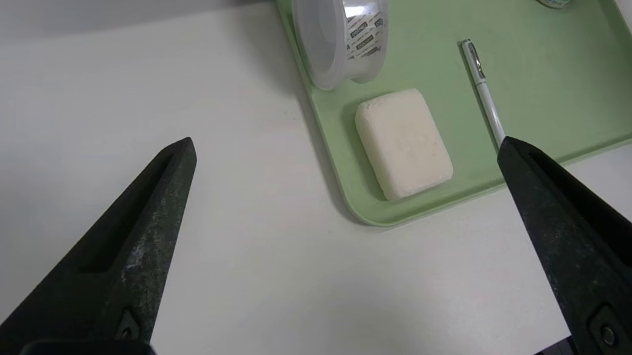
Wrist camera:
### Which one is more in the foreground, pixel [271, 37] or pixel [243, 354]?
Going with pixel [243, 354].

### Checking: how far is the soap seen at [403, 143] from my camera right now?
Approximately 31.7 cm.

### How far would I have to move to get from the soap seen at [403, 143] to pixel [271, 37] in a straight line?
Close to 14.8 cm.

